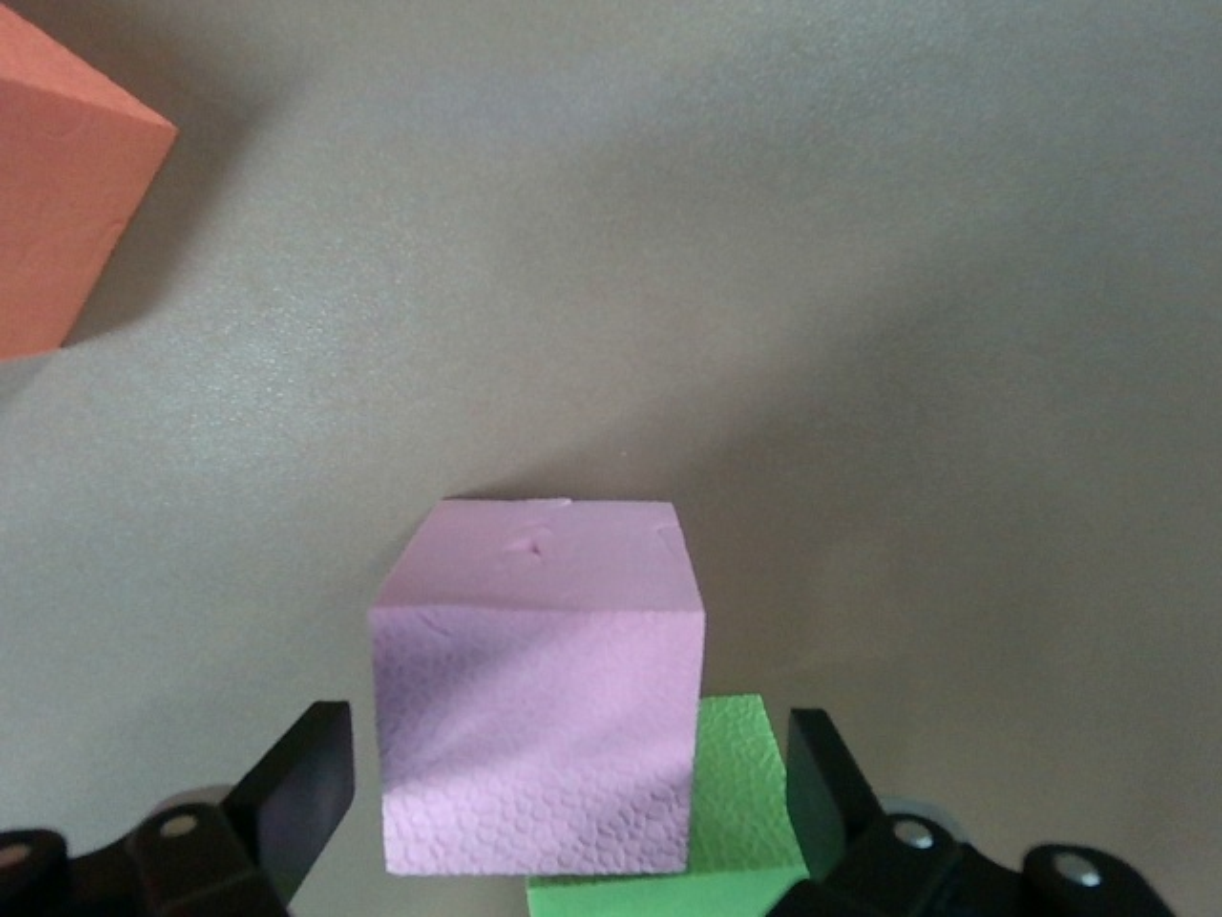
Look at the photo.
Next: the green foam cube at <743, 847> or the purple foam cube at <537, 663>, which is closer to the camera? The purple foam cube.
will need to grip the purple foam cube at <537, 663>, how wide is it Approximately 5.9 centimeters.
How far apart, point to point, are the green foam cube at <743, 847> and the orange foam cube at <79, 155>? Approximately 19.4 centimeters.
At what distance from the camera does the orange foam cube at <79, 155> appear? Approximately 14.0 centimeters.
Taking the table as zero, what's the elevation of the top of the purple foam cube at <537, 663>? Approximately 6.0 centimeters.
